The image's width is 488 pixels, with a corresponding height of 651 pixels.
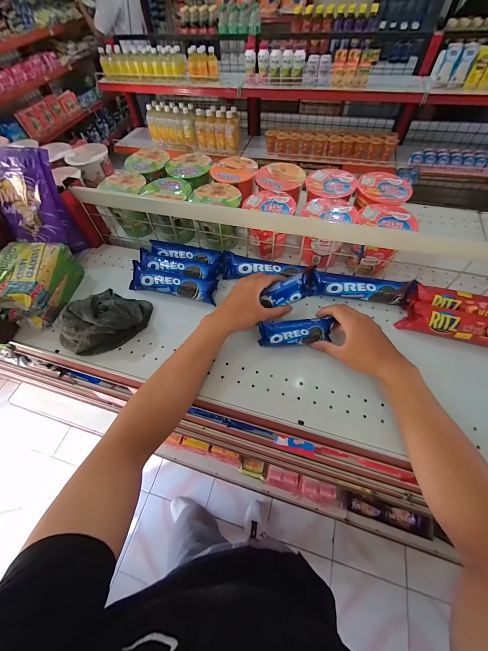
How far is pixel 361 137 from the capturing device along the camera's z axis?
4.329 feet

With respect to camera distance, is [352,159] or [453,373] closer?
[453,373]

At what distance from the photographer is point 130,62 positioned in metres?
1.326

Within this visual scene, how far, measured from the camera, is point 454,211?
62.0 centimetres

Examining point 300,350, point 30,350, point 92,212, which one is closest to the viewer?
point 300,350

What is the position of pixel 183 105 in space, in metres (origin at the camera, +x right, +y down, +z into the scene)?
(-0.343, -1.238, 1.418)

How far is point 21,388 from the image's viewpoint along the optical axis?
1343 millimetres

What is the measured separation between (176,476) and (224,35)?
2479mm

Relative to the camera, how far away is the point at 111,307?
0.441 metres

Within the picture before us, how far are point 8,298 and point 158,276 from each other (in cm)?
26.2

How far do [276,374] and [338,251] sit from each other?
290mm

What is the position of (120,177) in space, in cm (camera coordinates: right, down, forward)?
(-29.1, -35.0, 59.3)

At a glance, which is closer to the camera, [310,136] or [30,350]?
[30,350]

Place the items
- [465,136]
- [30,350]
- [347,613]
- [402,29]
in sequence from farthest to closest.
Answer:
1. [465,136]
2. [402,29]
3. [347,613]
4. [30,350]

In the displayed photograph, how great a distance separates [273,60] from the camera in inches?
46.74

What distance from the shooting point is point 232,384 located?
0.420m

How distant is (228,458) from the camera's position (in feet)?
3.543

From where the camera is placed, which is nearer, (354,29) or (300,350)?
(300,350)

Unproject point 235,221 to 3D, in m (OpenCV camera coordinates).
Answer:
(-0.017, -0.212, 0.513)

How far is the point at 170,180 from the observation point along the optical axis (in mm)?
568

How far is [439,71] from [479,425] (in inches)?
60.34

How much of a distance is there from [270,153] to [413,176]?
79.4 centimetres

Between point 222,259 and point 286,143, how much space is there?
49.17 inches
